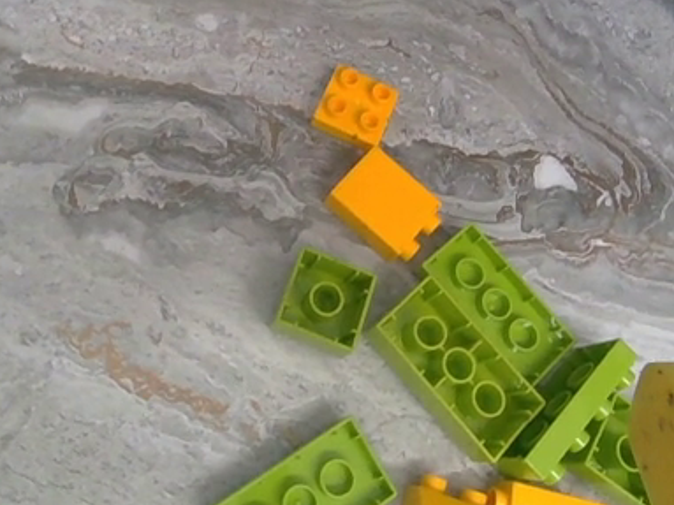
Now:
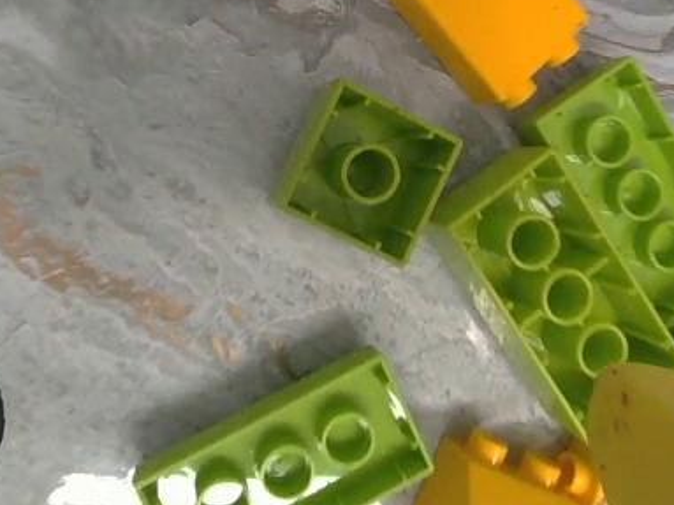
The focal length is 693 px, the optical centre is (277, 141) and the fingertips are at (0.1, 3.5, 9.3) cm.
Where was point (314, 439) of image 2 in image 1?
[315, 481]
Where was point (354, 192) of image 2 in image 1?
[318, 310]
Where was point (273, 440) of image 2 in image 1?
[289, 484]
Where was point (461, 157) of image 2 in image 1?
[381, 289]
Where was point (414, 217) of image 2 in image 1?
[355, 321]
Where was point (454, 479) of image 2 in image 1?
[413, 503]
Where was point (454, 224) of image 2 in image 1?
[380, 323]
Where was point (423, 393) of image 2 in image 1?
[386, 455]
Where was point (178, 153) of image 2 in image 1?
[213, 307]
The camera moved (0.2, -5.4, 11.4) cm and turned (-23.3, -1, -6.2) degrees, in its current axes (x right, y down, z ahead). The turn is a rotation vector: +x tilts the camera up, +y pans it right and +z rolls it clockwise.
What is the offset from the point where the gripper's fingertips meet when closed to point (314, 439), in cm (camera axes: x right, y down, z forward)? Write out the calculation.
Match in image 1: (315, 481)
Lens distortion: small
With the camera's turn undone = (315, 481) rotated by (23.3, 1, 6.2) degrees = (304, 178)
Parallax in y = 178 − 439 = -261 px
Pixels from centre = 178 − 141 = 37 px
Depth = (focal length × move down − pixels from centre × move ahead) / parallax = (693 × (-5.4) − 37 × 11.4) / (-261) = (-3742.2 − 421.8) / (-261) = -4164 / (-261) = 16.0 cm
Right of the camera = (x − centre x) × depth / focal length = (314 − 277) × 16.0 / 693 = 0.9 cm
Down from the camera = (y − centre y) × depth / focal length = (439 − 141) × 16.0 / 693 = 6.9 cm
From the fingertips = (right, down, depth) − fingertips = (0.9, 6.9, 16.0) − (0.1, 3.5, 9.3) = (0.8, 3.4, 6.7) cm
Between the fingers? no
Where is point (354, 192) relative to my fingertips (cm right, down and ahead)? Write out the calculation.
Match in image 1: (318, 310)
Lens distortion: small
With the camera's turn undone = (318, 310) rotated by (23.3, 1, 6.2) degrees = (327, 28)
Parallax in y = 28 − 192 = -164 px
Pixels from centre = 28 − 141 = -113 px
Depth = (focal length × move down − pixels from centre × move ahead) / parallax = (693 × (-5.4) − (-113) × 11.4) / (-164) = (-3742.2 − (-1288.2)) / (-164) = -2454 / (-164) = 15.0 cm
Right of the camera = (x − centre x) × depth / focal length = (354 − 277) × 15.0 / 693 = 1.7 cm
Down from the camera = (y − centre y) × depth / focal length = (192 − 141) × 15.0 / 693 = 1.1 cm
From the fingertips = (right, down, depth) − fingertips = (1.7, 1.1, 15.0) − (0.1, 3.5, 9.3) = (1.6, -2.4, 5.7) cm
Between the fingers? no
